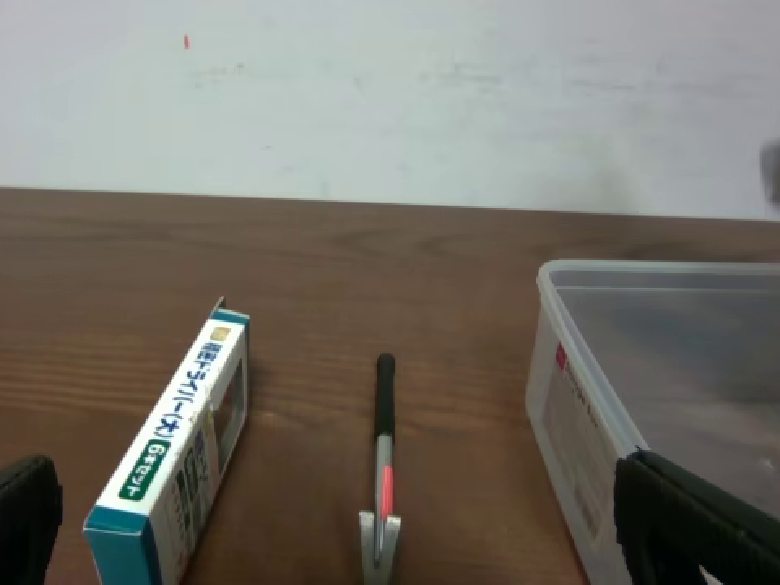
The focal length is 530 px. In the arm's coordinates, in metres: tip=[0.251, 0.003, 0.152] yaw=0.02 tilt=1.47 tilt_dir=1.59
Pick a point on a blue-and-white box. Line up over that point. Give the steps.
Blue-and-white box: pixel (161, 473)
Where the gripper would land: below the image
Error right in the image ≈ -0.071 m
Error up in the image ≈ 0.072 m
Image right, in the arm's axes = (cos(yaw), sin(yaw)) = (cos(0.02), sin(0.02)) = (1.000, 0.020)
Image up, in the arm's axes = (-sin(yaw), cos(yaw)) = (-0.020, 1.000)
Move = error right × image right + error up × image up = -0.071 × (1.000, 0.020) + 0.072 × (-0.020, 1.000) = (-0.072, 0.071) m
Goal = tip + move = (0.251, 0.003) + (-0.072, 0.071) = (0.179, 0.074) m
Length of the move = √((-0.072)² + 0.071²) = 0.101 m
Lined up already (within 0.02 m)? 0.101 ≥ 0.02, so no
